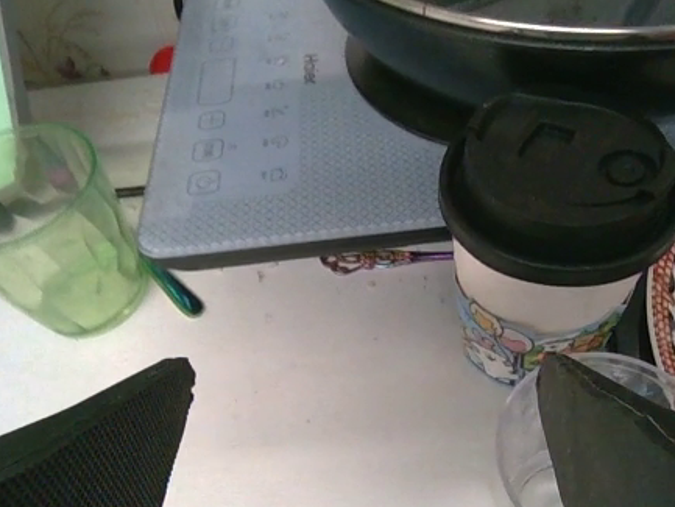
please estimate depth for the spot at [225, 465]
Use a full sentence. From the look of it, the spot at [225, 465] is 11.1 inches from the camera.
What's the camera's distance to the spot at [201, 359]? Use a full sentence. In this image, the depth of the spot at [201, 359] is roughly 12.7 inches.
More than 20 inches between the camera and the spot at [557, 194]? No
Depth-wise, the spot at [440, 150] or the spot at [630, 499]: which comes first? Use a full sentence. Measured from the camera, the closer of the spot at [440, 150] and the spot at [630, 499] is the spot at [630, 499].
